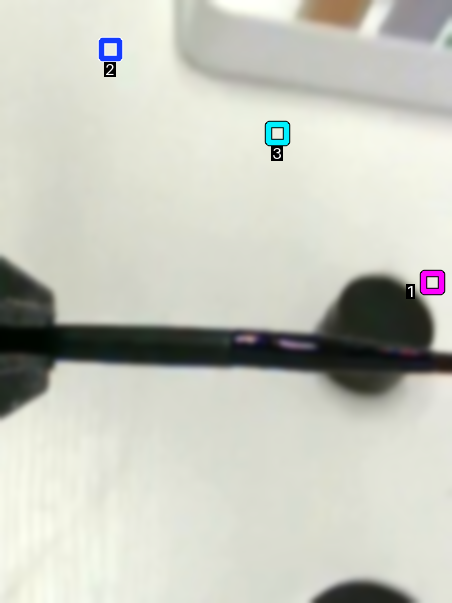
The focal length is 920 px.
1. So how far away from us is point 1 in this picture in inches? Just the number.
18.0
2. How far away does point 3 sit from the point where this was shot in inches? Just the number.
19.0
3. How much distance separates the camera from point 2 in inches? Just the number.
18.9
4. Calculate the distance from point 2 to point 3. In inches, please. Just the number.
3.8
